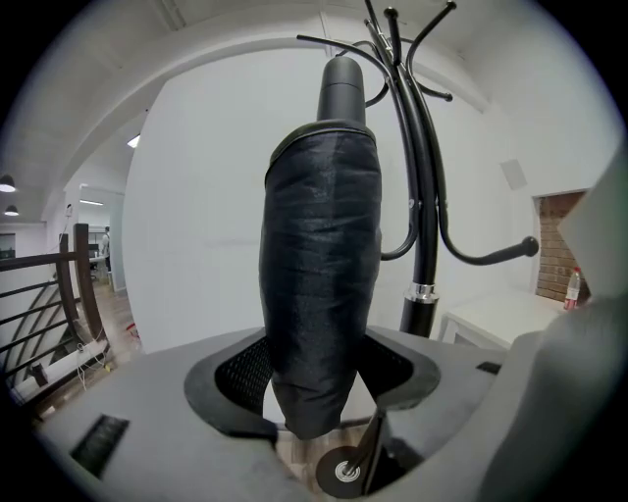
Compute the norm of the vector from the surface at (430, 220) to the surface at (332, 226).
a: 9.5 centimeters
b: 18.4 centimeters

b

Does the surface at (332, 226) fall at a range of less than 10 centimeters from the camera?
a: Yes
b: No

a

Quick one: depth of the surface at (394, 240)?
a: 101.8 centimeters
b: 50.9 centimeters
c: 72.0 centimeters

b

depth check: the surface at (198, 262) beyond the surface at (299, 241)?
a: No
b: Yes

b

